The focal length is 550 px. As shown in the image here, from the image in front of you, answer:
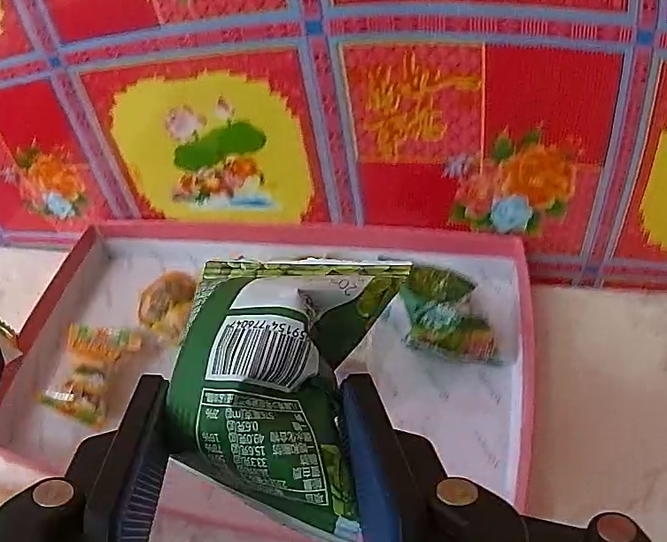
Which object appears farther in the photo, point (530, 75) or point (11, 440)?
point (11, 440)

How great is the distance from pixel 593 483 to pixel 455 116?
0.186m

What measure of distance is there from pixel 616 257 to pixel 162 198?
27.7 cm

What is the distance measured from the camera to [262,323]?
4.22 inches

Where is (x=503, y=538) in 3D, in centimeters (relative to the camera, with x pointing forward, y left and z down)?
(7.0, -2.6, 3.8)

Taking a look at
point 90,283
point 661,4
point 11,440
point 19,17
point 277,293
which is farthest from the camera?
point 90,283

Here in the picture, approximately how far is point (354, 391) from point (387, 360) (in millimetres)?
179

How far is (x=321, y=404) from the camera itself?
107mm

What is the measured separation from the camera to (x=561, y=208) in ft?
0.893

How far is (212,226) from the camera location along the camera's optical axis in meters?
0.332

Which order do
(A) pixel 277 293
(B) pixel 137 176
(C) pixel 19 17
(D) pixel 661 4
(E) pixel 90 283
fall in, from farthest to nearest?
1. (E) pixel 90 283
2. (B) pixel 137 176
3. (C) pixel 19 17
4. (D) pixel 661 4
5. (A) pixel 277 293

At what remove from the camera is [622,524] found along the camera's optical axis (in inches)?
2.80

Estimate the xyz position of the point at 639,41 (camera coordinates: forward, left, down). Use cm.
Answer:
(19.3, -13.5, -9.5)

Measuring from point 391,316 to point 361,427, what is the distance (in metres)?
0.206

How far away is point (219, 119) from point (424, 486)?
233 millimetres

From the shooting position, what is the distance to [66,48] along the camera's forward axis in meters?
0.247

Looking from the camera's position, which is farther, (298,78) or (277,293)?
(298,78)

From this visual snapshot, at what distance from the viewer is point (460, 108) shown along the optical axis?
242 mm

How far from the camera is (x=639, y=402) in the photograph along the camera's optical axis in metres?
0.247

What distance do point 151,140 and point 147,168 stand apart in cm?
2.3

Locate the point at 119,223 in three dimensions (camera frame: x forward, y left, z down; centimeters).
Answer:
(34.2, 14.2, -3.2)

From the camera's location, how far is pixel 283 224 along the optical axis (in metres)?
0.321

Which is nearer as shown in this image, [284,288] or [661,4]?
[284,288]
